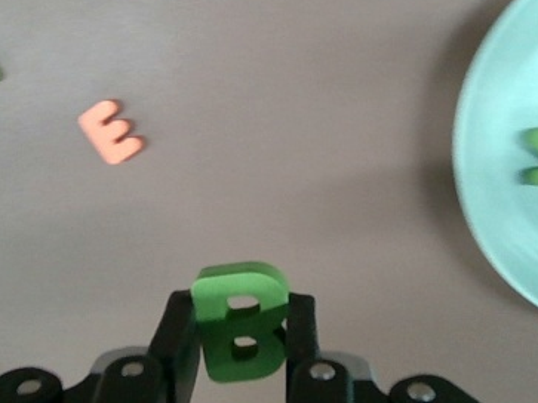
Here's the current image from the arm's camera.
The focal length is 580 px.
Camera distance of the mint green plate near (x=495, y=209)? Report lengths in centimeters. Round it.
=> around 29 centimeters
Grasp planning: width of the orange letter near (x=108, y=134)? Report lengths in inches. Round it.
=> around 1 inch
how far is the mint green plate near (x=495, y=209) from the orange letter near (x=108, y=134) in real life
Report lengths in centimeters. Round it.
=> around 20 centimeters
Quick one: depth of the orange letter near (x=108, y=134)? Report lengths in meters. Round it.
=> around 0.30 meters
